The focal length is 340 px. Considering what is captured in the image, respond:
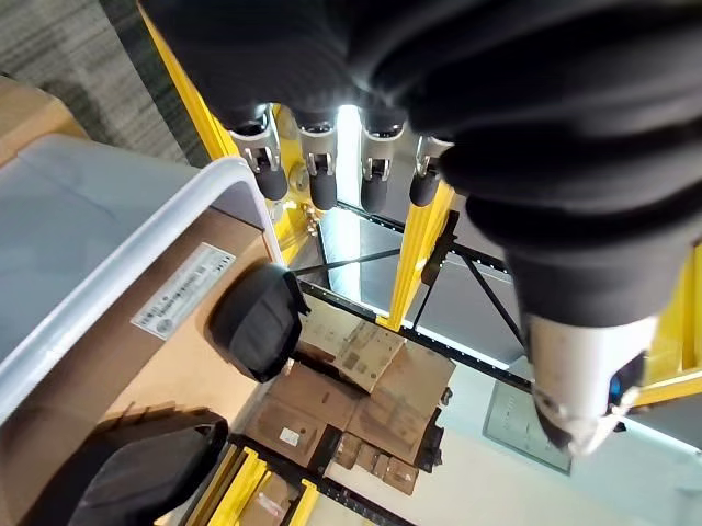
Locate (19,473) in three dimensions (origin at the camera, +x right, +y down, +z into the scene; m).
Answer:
(-0.295, 0.166, 0.297)

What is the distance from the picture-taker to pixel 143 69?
0.740m

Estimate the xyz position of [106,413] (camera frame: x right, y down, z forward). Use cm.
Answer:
(-24.0, 12.4, 33.2)

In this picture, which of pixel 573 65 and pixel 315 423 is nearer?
pixel 573 65

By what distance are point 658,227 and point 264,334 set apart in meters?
0.494

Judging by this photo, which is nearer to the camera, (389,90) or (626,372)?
(389,90)

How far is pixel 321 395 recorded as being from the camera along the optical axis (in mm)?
2122

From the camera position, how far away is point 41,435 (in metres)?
0.313

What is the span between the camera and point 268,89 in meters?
0.085

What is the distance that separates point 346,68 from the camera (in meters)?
0.073

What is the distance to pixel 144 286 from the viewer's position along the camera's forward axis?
39.1 centimetres

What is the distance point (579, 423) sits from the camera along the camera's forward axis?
12.7 centimetres

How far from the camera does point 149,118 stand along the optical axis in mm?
798

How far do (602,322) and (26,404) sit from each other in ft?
1.478

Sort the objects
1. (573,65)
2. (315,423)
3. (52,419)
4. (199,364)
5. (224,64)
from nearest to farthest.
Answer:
(573,65) < (224,64) < (52,419) < (199,364) < (315,423)

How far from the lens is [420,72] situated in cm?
6.2

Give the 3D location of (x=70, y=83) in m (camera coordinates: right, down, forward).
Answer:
(-0.529, -0.376, 0.631)

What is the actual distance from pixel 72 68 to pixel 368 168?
0.789 metres

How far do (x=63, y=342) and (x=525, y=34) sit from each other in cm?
40.6

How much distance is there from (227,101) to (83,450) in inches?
14.57

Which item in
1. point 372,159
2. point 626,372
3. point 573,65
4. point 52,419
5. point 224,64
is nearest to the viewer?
point 573,65

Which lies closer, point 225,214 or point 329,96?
point 329,96

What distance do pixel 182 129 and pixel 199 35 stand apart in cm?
97.5
